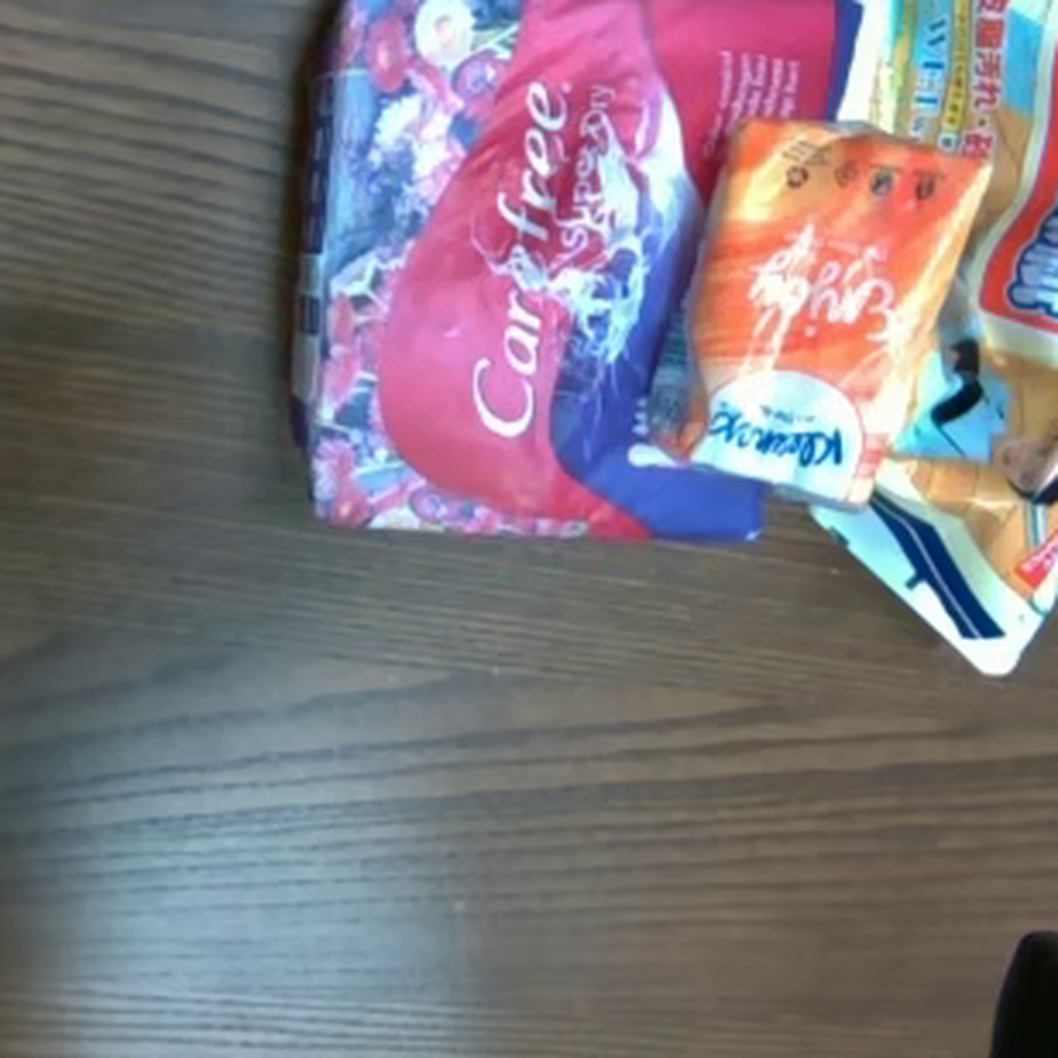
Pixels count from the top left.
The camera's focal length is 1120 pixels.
Prompt: Where should a highlight box go to cover the small orange packet at <843, 214>, right or left?
1) right 2) left
Response: 1) right

Prompt: Is the small orange packet at <843, 214> closer to the image's right edge than to its left edge?
1) no 2) yes
Response: 2) yes

